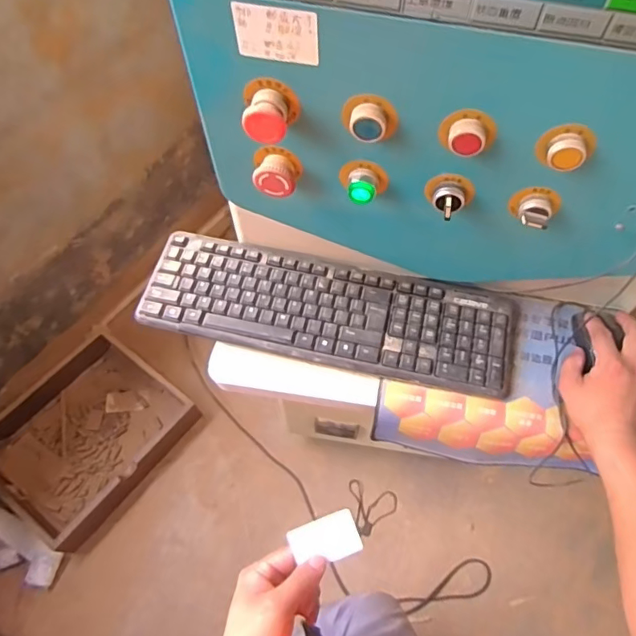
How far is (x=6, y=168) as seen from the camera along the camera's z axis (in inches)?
53.24

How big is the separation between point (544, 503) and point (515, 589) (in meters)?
0.240

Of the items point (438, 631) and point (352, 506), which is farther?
point (352, 506)

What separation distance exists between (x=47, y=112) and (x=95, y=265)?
22.22 inches

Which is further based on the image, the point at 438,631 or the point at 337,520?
the point at 438,631

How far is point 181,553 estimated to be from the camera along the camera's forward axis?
148.2 centimetres

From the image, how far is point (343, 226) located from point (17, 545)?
141.1 cm

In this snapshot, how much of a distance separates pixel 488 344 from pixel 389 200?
0.205 meters

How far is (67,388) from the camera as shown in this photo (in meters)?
1.691

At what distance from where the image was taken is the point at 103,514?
1.476m

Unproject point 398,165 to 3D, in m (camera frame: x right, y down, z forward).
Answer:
(0.094, -0.175, 0.568)

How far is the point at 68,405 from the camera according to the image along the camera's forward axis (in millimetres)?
1674

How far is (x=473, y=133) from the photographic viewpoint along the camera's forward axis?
1.261 ft

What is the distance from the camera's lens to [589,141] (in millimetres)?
377

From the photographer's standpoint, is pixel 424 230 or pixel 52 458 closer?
pixel 424 230

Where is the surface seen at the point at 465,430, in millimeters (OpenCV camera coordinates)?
(168, 127, 566)

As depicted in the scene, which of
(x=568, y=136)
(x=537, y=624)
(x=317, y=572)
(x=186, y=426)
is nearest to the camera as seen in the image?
(x=568, y=136)

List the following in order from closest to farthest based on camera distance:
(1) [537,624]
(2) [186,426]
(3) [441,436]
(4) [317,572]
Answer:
(4) [317,572] < (3) [441,436] < (1) [537,624] < (2) [186,426]

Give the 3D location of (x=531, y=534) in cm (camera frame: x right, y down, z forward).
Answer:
(60.2, 60.8, 139.4)

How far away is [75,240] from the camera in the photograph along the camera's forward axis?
1.640m

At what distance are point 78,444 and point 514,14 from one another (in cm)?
164.7

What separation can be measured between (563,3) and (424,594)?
4.635 ft

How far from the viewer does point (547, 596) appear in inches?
51.57
